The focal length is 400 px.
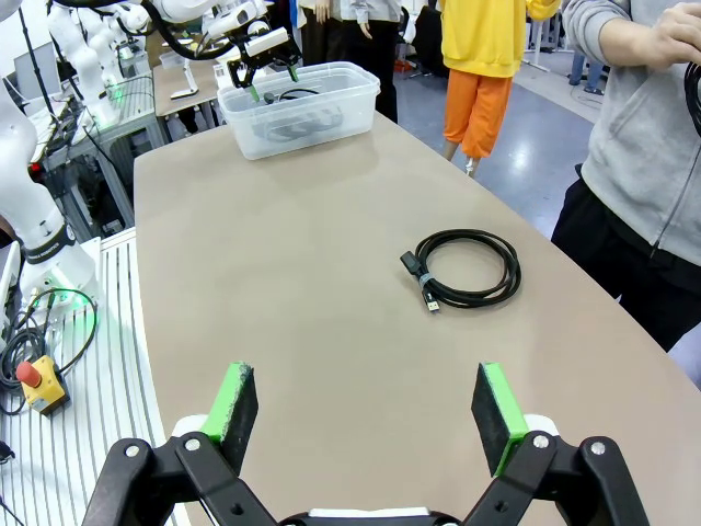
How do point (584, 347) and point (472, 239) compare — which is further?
point (472, 239)

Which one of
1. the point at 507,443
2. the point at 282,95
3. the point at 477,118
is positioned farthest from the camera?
the point at 477,118

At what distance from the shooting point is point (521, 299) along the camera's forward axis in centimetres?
49.3

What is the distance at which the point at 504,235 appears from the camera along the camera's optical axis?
0.583 metres

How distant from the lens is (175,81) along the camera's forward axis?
5.843ft

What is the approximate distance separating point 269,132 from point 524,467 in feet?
2.495

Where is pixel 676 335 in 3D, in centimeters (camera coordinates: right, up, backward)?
(64.6, -12.0, -59.6)

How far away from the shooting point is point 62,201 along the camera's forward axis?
1.681 meters

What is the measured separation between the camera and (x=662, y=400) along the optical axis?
36.4cm

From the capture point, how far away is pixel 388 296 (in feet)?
1.678

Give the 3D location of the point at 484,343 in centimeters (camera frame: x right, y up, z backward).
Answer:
(15.6, -8.1, -45.1)

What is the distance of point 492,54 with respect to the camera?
141.9 cm

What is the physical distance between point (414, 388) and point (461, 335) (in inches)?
3.65

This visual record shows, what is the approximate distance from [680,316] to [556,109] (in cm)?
324.1

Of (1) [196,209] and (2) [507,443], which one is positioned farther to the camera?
(1) [196,209]

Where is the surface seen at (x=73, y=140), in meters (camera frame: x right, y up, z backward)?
(-1.282, 0.618, -1.415)

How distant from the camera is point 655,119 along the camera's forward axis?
1.391 feet

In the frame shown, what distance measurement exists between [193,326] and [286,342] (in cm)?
13.4

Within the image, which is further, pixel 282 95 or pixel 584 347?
pixel 282 95

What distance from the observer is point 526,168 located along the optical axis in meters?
2.368

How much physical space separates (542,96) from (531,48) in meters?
1.635

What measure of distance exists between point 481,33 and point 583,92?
3035 mm

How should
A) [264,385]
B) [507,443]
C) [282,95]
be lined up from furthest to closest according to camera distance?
1. [282,95]
2. [264,385]
3. [507,443]
